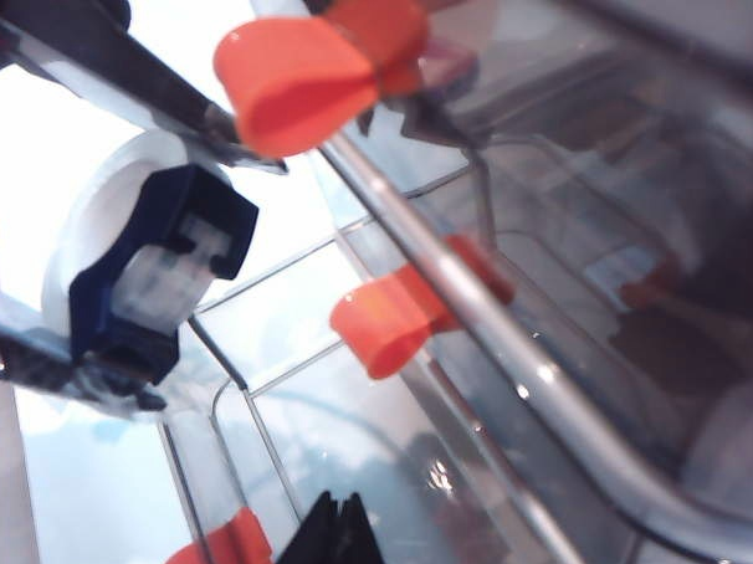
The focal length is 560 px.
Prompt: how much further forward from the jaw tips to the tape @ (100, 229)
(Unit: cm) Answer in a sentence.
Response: Ignoring sideways offset, the tape @ (100, 229) is ahead of the fingertips along the gripper's pointing direction by 3.5 cm.

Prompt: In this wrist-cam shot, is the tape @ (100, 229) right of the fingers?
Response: nope

